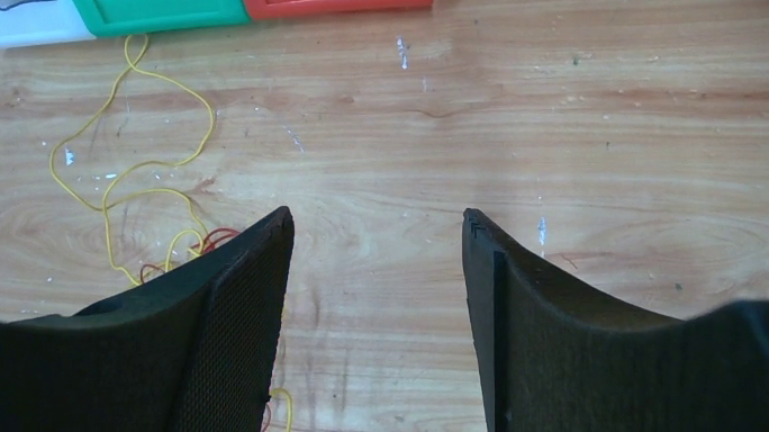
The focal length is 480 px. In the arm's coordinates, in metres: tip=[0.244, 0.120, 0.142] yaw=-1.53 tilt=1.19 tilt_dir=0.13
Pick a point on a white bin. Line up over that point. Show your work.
White bin: pixel (43, 21)
Going straight down, the gripper lands at: (438, 265)
Offset right in the picture ≈ -0.271 m
Offset up in the picture ≈ 0.168 m
Picture right, in the arm's axes = (cos(yaw), sin(yaw)) = (cos(-1.53), sin(-1.53)) = (0.041, -0.999)
Picture up, in the arm's axes = (-sin(yaw), cos(yaw)) = (0.999, 0.041)
Move = offset right * picture right + offset up * picture up = -0.271 * (0.041, -0.999) + 0.168 * (0.999, 0.041) = (0.157, 0.278) m
Goal = tip + move = (0.244, 0.120) + (0.157, 0.278) = (0.401, 0.398) m
Distance to move = sqrt(0.157^2 + 0.278^2) = 0.319 m
Lined up already (within 0.02 m)? 0.319 >= 0.02, so no
